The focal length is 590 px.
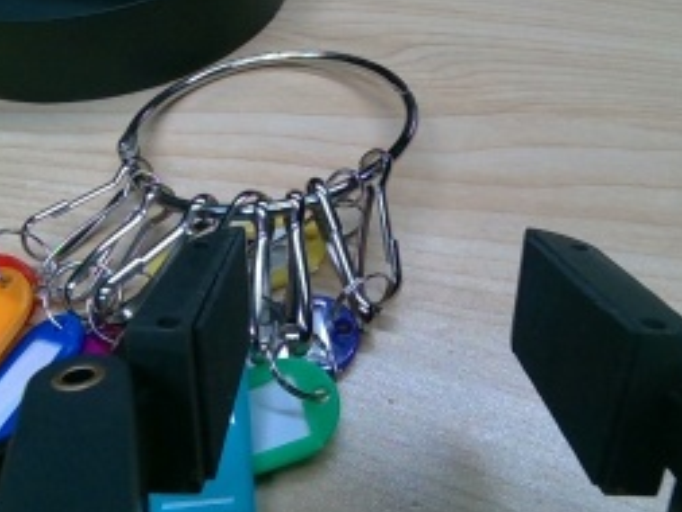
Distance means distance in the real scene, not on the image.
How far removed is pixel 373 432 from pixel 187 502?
0.132 ft

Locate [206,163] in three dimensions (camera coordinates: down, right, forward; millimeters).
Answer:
(-28, -40, 175)

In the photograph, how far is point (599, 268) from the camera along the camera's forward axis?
0.083 meters

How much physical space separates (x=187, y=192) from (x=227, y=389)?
0.334 feet

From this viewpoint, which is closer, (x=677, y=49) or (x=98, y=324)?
(x=98, y=324)

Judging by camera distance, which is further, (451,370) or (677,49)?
(677,49)

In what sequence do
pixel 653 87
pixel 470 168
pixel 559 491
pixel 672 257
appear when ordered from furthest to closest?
pixel 653 87
pixel 470 168
pixel 672 257
pixel 559 491

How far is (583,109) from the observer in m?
0.187

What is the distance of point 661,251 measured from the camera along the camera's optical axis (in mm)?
153

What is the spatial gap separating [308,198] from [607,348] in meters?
0.080

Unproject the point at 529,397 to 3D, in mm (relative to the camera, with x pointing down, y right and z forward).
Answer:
(31, 42, 130)

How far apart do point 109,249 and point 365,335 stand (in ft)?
0.217

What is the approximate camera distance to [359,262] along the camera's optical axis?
14.5 cm

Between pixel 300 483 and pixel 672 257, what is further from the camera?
pixel 672 257

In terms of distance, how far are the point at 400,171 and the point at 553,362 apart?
95 millimetres

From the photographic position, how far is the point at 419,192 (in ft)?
0.548

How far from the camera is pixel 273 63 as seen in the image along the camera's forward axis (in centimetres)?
20.3

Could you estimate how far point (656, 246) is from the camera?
0.507 ft

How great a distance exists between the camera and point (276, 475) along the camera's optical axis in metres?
0.121

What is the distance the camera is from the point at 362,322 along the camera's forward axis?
0.442 ft

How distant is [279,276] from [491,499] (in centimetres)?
6.7

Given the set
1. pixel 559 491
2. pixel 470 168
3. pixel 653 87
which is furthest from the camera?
pixel 653 87

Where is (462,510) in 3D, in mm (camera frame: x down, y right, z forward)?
(50, 24, 116)
